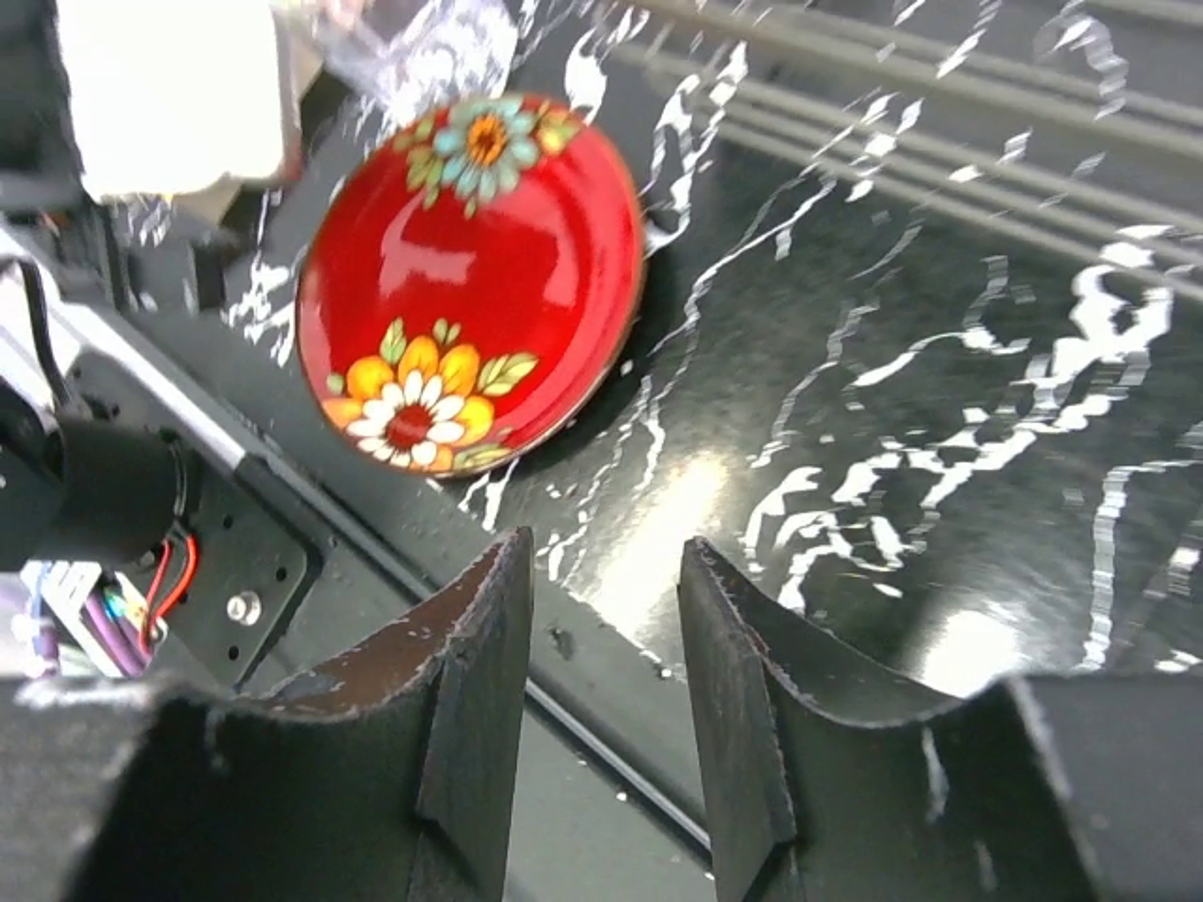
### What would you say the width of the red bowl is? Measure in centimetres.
15.6 centimeters

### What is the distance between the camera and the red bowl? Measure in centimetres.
30.4 centimeters

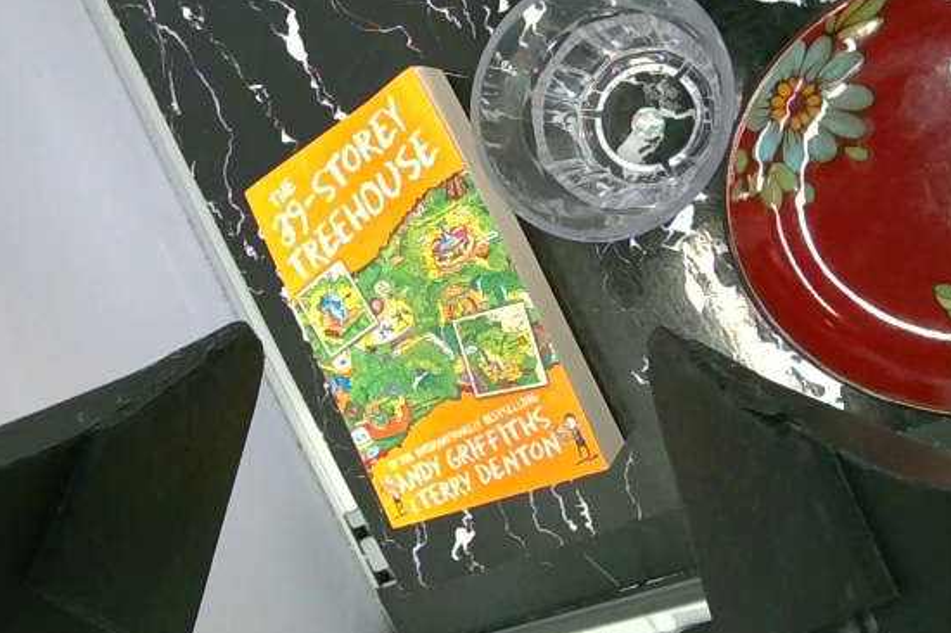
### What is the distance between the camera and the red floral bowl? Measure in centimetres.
24.7 centimeters

